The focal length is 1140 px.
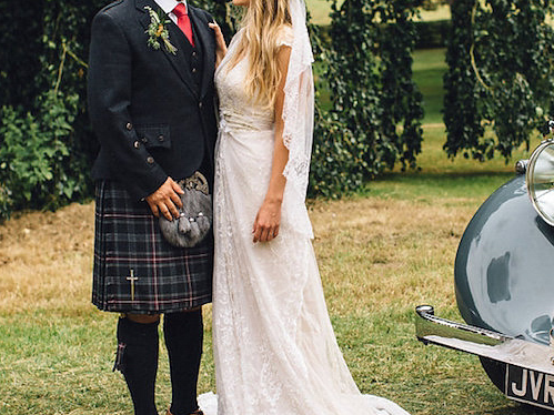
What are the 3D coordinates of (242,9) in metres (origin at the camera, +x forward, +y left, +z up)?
(4.12, 0.12, 0.71)

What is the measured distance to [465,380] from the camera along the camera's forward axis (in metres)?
4.96

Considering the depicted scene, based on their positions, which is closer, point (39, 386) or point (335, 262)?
point (39, 386)

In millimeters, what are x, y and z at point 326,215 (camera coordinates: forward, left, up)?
(9063, -396, -66)

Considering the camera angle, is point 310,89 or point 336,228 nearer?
point 310,89

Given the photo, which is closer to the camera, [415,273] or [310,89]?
[310,89]

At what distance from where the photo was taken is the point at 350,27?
34.1 ft

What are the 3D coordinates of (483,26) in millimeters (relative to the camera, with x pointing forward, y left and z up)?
(10491, -1915, 1687)

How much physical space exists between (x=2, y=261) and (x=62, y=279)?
775 mm

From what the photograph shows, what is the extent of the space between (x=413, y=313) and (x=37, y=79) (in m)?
3.98

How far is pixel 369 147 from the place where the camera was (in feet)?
35.1

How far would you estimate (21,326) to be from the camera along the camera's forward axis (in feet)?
20.3

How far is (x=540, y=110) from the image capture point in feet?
34.0

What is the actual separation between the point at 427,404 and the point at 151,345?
1256 millimetres

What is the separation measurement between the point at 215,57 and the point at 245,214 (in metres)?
0.61

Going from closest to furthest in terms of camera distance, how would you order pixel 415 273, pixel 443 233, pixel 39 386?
pixel 39 386 < pixel 415 273 < pixel 443 233

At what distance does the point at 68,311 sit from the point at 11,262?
144 cm

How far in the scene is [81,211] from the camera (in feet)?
29.2

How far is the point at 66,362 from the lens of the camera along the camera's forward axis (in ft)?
18.0

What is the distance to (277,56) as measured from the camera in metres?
3.92

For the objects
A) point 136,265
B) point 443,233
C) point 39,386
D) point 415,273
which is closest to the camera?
point 136,265

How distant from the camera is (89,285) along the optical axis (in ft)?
23.0

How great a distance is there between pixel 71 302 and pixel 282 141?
307cm
